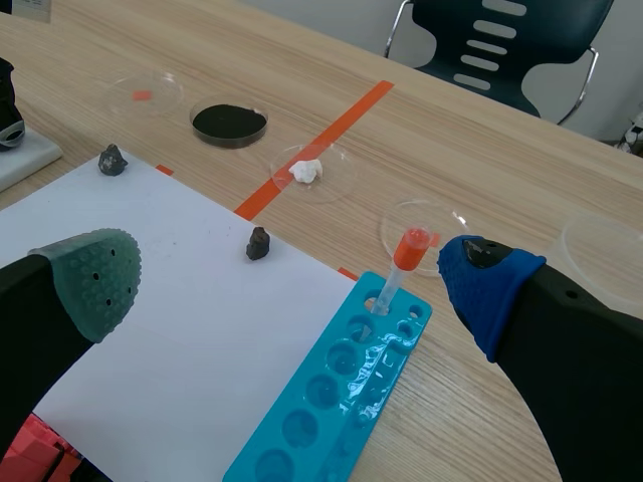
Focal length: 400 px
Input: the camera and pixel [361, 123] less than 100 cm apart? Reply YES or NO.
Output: YES
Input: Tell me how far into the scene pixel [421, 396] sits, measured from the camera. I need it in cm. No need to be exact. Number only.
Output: 28
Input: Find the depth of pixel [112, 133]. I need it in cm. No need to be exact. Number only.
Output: 42
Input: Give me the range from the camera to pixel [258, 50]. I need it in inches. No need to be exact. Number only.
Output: 22
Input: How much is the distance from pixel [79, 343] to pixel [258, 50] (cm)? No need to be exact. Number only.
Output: 56
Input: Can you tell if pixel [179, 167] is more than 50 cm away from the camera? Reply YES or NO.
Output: NO
